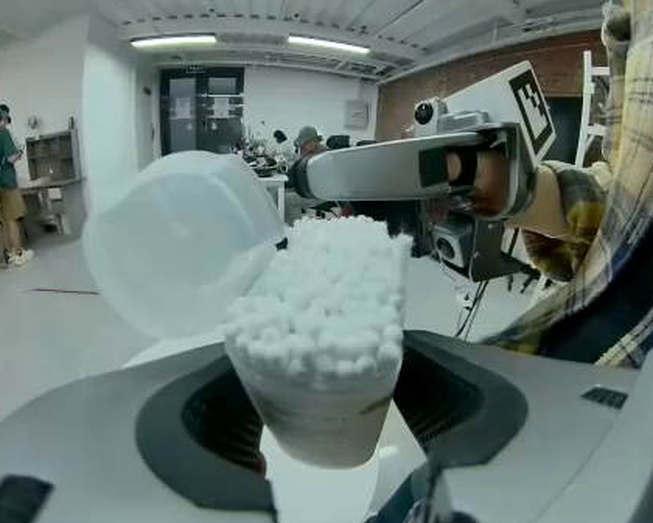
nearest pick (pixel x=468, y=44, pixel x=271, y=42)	pixel x=468, y=44
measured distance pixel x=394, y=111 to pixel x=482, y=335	4.42 meters
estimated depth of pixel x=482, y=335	1.46 meters
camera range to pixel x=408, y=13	1.61 meters
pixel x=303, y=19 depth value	2.25 meters
